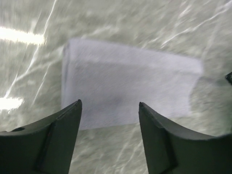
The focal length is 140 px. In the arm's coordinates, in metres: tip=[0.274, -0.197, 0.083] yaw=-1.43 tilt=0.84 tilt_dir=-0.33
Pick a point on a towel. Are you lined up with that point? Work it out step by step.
Towel: at (127, 87)
Where the gripper would land if it went straight down: (89, 92)
Gap right in the picture ≈ 0.066 m
Gap up in the picture ≈ 0.004 m
Picture right, in the arm's axes = (cos(yaw), sin(yaw)) = (cos(-1.43), sin(-1.43)) = (0.140, -0.990)
Picture up, in the arm's axes = (-sin(yaw), cos(yaw)) = (0.990, 0.140)
Move = gap right × picture right + gap up × picture up = 0.066 × (0.140, -0.990) + 0.004 × (0.990, 0.140) = (0.013, -0.065) m
Target = tip + move = (0.274, -0.197) + (0.013, -0.065) = (0.287, -0.262) m
Length of the move = √(0.013² + (-0.065)²) = 0.066 m
Lined up (within 0.02 m)? 0.066 ≥ 0.02, so no
